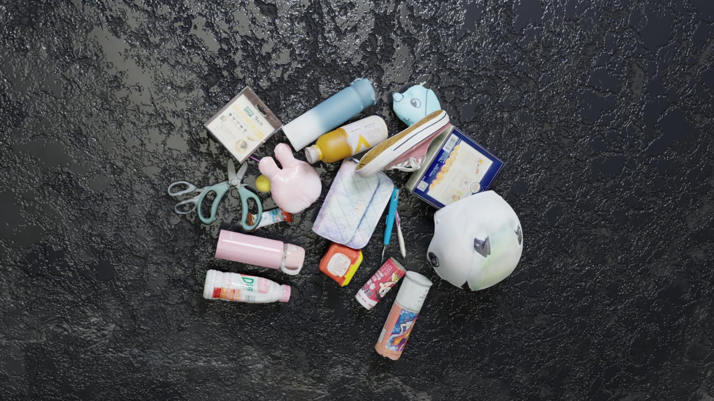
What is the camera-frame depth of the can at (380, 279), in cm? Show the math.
Opposite edges: (399, 263), (360, 304)
Real size across the line of sight: about 13.9 cm
Size in pixels = sqrt((399 - 360)^2 + (304 - 263)^2) = 57 px
Focal length: about 510 px
Distance = focal length * real size / size in pixels = 510 * 13.9 / 57 = 124.4 cm
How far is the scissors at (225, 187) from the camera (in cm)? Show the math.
Opposite edges: (245, 162), (246, 231)
Real size across the line of sight: about 15.3 cm
Size in pixels = sqrt((246 - 245)^2 + (231 - 162)^2) = 69 px
Distance = focal length * real size / size in pixels = 510 * 15.3 / 69 = 113.1 cm
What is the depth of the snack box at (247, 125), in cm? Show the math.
Opposite edges: (221, 144), (265, 104)
Real size across the line of sight: about 12.8 cm
Size in pixels = sqrt((265 - 221)^2 + (144 - 104)^2) = 59 px
Distance = focal length * real size / size in pixels = 510 * 12.8 / 59 = 110.6 cm
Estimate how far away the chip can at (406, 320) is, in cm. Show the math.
Opposite edges: (420, 274), (386, 357)
Real size across the line of sight: about 22.5 cm
Size in pixels = sqrt((420 - 386)^2 + (357 - 274)^2) = 90 px
Distance = focal length * real size / size in pixels = 510 * 22.5 / 90 = 127.5 cm
